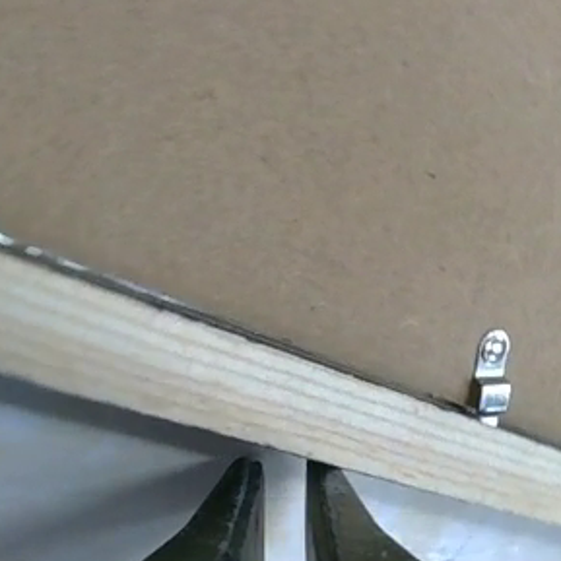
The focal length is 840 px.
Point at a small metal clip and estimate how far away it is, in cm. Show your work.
Location: (490, 387)
Opposite edges: (486, 423), (499, 331)
Size in the image = √((499 − 486)² + (423 − 331)²) = 93 px
True size ≈ 2.0 cm
Depth = focal length × true size ÷ size in the image = 840 × 2.0 ÷ 93 = 18.1 cm
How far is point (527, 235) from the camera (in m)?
0.17
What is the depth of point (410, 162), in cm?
15.1
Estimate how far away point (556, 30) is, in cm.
15.8
